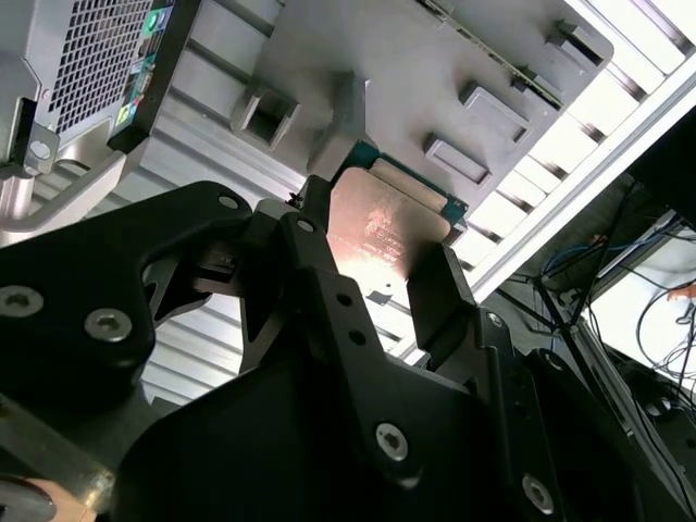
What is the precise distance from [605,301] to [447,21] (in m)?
1.348

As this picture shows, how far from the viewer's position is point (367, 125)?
0.344 metres

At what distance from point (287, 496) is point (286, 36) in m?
0.319

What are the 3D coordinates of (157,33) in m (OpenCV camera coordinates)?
(-0.126, -0.151, 0.285)

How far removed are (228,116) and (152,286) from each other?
294 millimetres

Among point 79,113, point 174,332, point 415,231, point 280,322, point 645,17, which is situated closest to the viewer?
point 280,322

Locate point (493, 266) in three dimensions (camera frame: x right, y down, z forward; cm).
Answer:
(14.7, 0.8, 43.0)

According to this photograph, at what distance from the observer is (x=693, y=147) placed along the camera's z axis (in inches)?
41.39

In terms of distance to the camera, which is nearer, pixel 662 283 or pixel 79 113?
pixel 79 113

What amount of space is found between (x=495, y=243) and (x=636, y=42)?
189mm

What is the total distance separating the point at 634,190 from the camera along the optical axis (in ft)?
4.128

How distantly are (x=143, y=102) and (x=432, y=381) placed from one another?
324mm

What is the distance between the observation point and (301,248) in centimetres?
9.9

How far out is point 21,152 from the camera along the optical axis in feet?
0.675

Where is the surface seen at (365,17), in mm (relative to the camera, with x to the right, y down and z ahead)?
(14, -169, 300)

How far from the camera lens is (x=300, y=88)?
0.329 m

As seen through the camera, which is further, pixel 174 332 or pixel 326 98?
pixel 174 332

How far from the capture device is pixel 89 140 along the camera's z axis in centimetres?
27.4

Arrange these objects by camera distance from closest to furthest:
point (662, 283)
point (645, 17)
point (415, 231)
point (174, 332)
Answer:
point (415, 231), point (645, 17), point (174, 332), point (662, 283)

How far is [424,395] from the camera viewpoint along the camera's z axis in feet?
0.269

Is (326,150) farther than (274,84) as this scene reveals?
No

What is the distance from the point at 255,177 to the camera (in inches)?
14.92

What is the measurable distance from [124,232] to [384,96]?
28.6 centimetres
